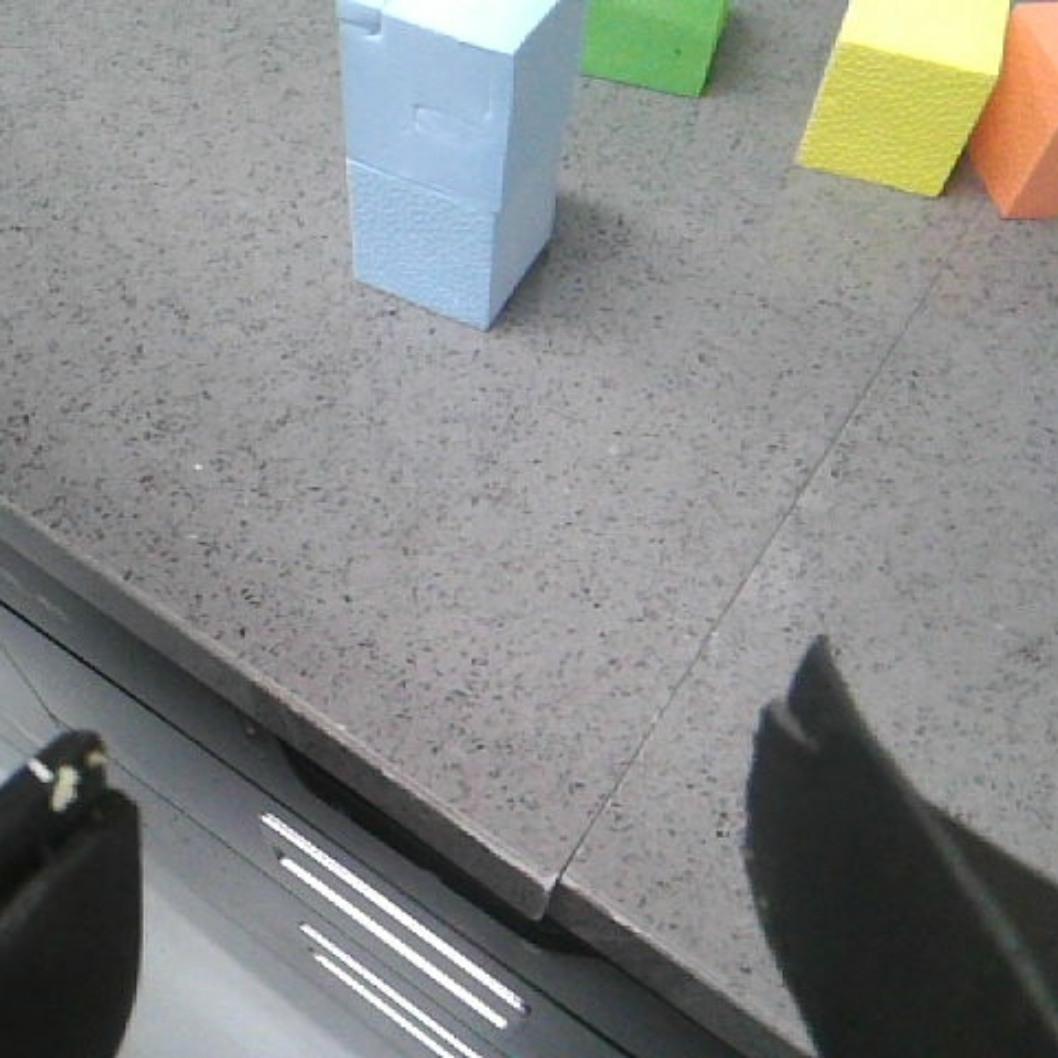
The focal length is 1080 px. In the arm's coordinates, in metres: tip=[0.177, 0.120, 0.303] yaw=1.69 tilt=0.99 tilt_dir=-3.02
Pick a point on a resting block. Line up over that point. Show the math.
Resting block: pixel (915, 65)
Where the gripper would land: below the picture
Gap right in the picture ≈ 0.190 m
Gap up in the picture ≈ 0.339 m
Picture right, in the arm's axes = (cos(yaw), sin(yaw)) = (cos(1.69), sin(1.69)) = (-0.119, 0.993)
Picture up, in the arm's axes = (-sin(yaw), cos(yaw)) = (-0.993, -0.119)
Move = gap right * picture right + gap up * picture up = 0.190 * (-0.119, 0.993) + 0.339 * (-0.993, -0.119) = (-0.359, 0.148) m
Target = tip + move = (0.177, 0.120) + (-0.359, 0.148) = (-0.182, 0.268) m
Length of the move = sqrt((-0.359)^2 + 0.148^2) = 0.388 m
Lined up already (within 0.02 m)? 0.388 >= 0.02, so no
